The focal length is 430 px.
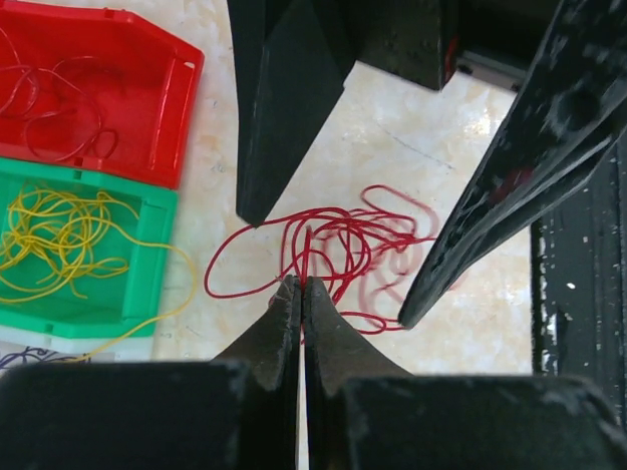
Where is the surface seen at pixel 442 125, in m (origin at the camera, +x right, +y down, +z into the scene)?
(0.111, -0.094, 0.374)

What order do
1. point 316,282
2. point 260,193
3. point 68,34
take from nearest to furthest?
point 316,282 → point 260,193 → point 68,34

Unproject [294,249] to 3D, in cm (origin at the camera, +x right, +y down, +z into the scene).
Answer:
(-1.7, 1.2, 37.4)

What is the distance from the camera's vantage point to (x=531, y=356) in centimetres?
36.1

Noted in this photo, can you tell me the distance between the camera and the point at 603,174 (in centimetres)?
36.2

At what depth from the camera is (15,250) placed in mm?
364

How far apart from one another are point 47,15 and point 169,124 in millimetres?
117

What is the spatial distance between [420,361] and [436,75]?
275 millimetres

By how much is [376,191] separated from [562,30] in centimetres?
29.2

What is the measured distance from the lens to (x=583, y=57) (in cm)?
8.3

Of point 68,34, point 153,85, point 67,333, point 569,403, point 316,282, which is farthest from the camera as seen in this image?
point 153,85

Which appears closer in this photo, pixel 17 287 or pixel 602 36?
pixel 602 36

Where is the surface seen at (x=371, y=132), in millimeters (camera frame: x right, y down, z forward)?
(50, -89, 378)

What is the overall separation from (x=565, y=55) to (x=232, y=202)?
0.32 meters

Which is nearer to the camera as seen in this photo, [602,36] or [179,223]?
[602,36]

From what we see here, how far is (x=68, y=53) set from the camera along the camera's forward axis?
37.1 centimetres

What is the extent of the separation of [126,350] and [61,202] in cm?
13.8

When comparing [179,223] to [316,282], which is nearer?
[316,282]

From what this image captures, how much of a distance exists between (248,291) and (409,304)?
262 mm

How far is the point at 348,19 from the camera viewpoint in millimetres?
150

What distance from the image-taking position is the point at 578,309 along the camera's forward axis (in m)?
0.36

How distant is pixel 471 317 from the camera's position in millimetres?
365

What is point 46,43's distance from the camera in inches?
14.08
